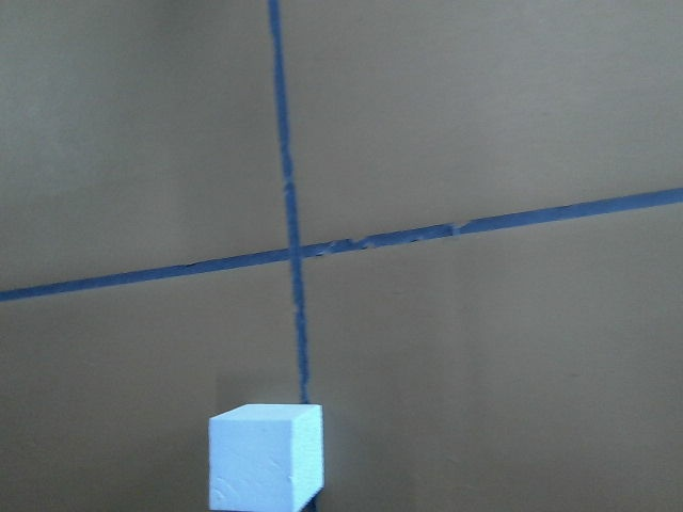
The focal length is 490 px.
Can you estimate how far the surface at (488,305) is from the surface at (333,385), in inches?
Going straight from the surface at (333,385) to the surface at (488,305) covers 5.1 inches.
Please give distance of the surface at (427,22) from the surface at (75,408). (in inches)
The estimated distance from the surface at (75,408) to the surface at (427,22) is 17.2 inches.
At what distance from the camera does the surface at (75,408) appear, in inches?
Looking through the camera, the surface at (75,408) is about 16.8 inches away.
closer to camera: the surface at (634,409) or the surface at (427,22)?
Between the surface at (427,22) and the surface at (634,409), the nearer to the camera turns out to be the surface at (634,409).
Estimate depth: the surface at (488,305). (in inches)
Measured from the camera, the surface at (488,305) is 13.9 inches away.
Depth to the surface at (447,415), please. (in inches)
The range from the camera to the surface at (447,415) is 13.8 inches.
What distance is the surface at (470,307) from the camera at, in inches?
The distance from the camera to the surface at (470,307) is 14.0 inches.
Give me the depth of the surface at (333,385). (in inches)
The estimated depth of the surface at (333,385) from the camera is 14.7 inches.
